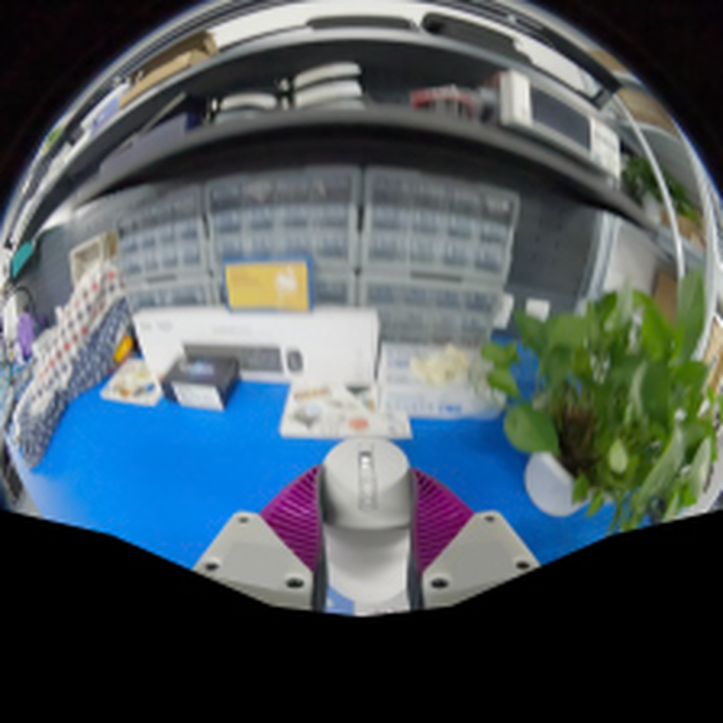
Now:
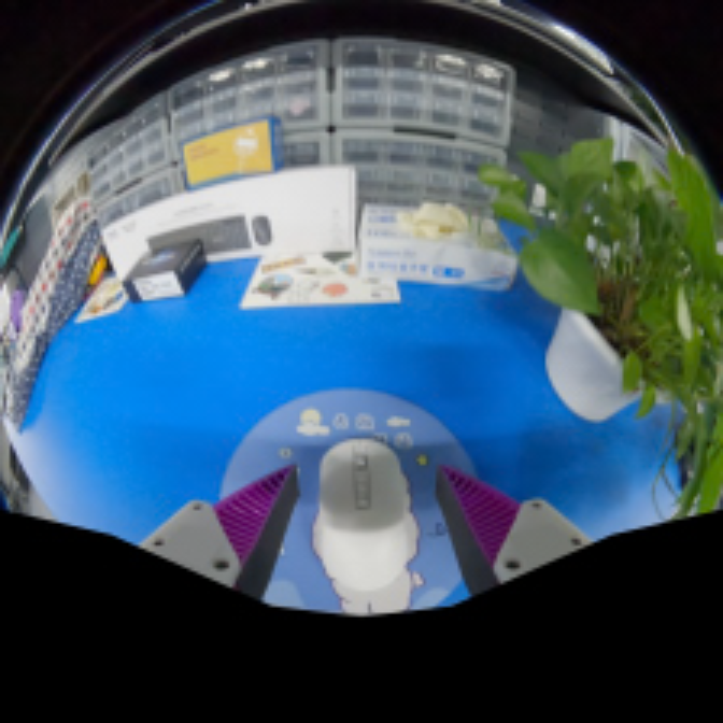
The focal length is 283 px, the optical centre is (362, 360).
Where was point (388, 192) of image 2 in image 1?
[402, 330]
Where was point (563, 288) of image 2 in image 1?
[533, 440]
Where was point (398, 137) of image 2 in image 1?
[414, 282]
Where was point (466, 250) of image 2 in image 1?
[465, 391]
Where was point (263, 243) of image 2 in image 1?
[293, 370]
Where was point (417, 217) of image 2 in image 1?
[428, 366]
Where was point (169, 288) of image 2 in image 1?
[209, 402]
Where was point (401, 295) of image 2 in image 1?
[412, 430]
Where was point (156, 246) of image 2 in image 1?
[192, 353]
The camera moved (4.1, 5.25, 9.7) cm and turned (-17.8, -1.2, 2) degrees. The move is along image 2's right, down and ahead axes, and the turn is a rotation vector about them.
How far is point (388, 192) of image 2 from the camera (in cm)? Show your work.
Match in image 1: (402, 330)
Lens distortion: too large to triangulate
Depth ~ 40.6 cm
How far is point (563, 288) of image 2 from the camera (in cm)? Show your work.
Match in image 1: (533, 440)
Lens distortion: too large to triangulate
Depth ~ 16.3 cm
